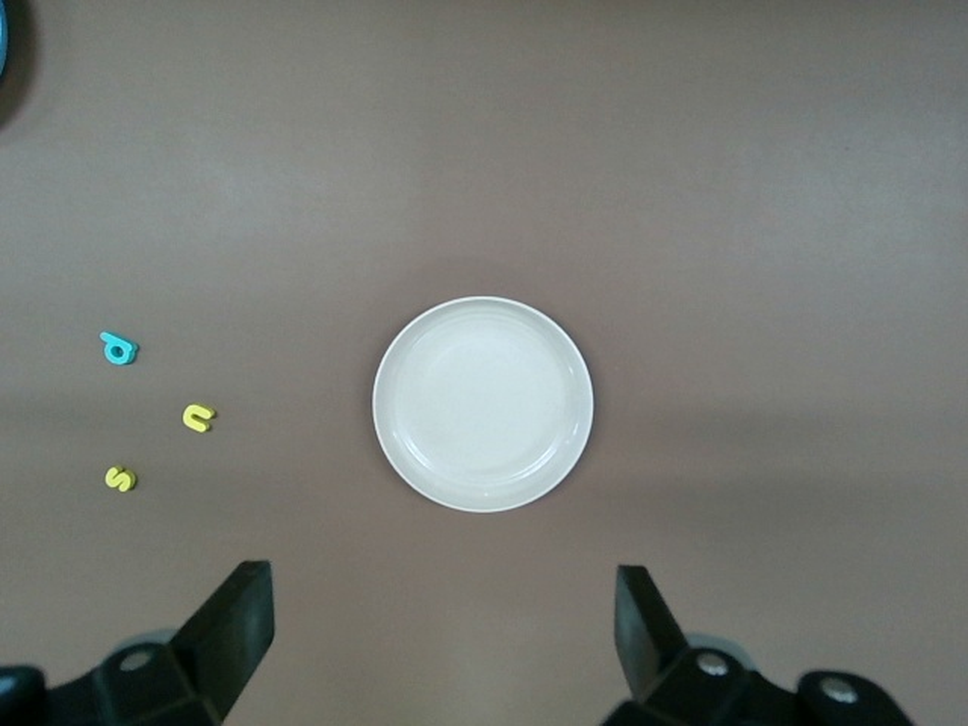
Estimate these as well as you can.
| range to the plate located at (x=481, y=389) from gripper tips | 38.1 cm |
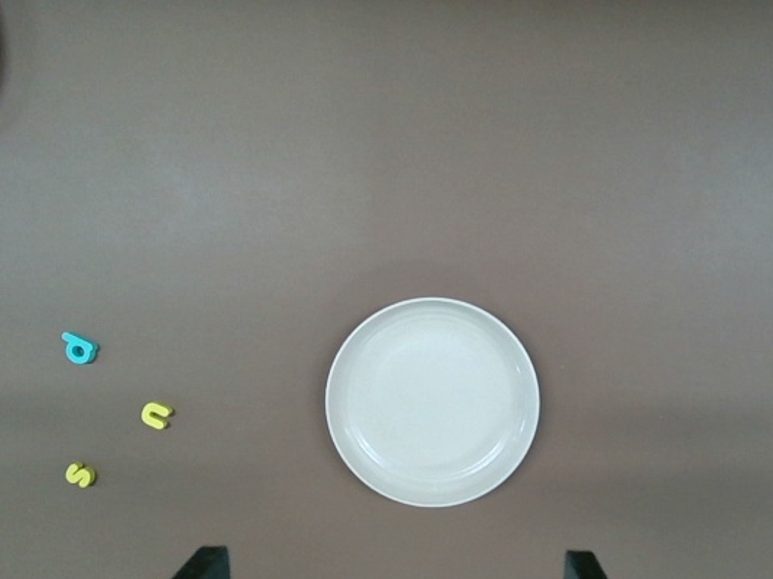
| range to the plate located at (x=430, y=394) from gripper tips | 38.2 cm |
